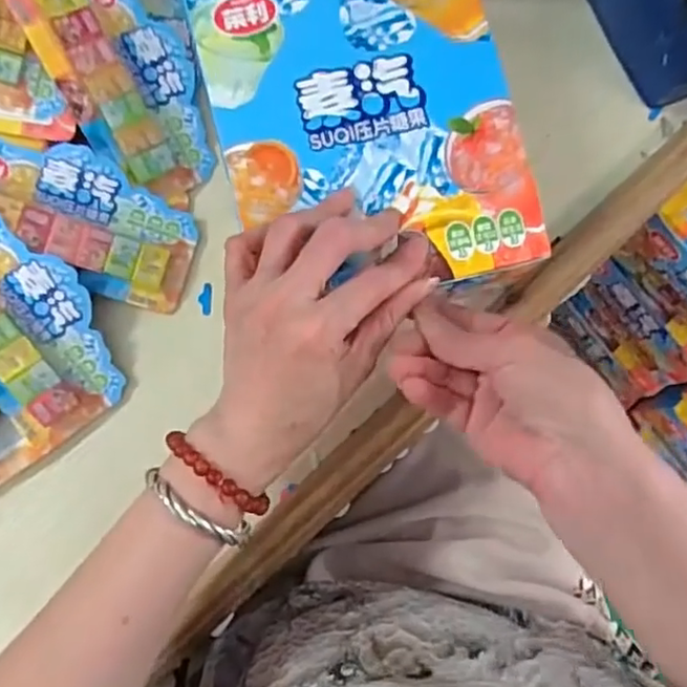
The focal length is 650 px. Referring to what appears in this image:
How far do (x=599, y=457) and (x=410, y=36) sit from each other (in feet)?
0.767

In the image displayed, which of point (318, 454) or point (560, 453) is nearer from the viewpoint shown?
point (560, 453)

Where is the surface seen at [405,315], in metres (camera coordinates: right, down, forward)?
(0.031, -0.014, 0.330)

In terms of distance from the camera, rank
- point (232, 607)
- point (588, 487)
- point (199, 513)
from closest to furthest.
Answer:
point (588, 487) < point (199, 513) < point (232, 607)

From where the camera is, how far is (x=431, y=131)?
338 millimetres

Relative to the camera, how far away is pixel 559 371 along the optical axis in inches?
11.15

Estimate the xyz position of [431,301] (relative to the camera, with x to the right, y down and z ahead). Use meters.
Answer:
(0.047, -0.022, 0.344)

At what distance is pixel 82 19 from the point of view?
381 mm

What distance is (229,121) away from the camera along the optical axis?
0.337 metres

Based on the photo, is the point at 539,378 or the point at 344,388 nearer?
the point at 539,378

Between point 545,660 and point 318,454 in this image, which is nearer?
point 545,660

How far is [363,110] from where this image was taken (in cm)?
33.9

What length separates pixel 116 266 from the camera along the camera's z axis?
0.396m

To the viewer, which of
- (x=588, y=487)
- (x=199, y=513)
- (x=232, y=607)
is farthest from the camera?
(x=232, y=607)

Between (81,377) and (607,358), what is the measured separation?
18.60 inches

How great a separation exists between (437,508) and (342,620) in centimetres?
10.7

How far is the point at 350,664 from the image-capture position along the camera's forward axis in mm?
341

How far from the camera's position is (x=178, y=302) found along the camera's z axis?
41.9cm

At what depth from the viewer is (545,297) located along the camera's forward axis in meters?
0.411

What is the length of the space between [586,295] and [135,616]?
0.483 m

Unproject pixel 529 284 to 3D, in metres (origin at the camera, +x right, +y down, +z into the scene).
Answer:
(0.117, -0.037, 0.410)

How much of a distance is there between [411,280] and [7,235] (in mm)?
233

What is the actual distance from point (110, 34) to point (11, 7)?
5.2 centimetres
